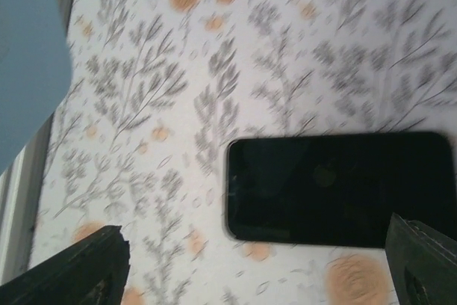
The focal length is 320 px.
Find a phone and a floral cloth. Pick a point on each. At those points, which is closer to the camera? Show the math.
Phone: pixel (317, 188), depth: about 20.9 cm
Floral cloth: pixel (254, 41), depth: about 24.7 cm
Compare the depths: 20.9 < 24.7
Closer to the camera: phone
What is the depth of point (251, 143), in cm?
22.8
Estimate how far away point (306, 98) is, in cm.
22.9
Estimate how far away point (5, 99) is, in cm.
8.9
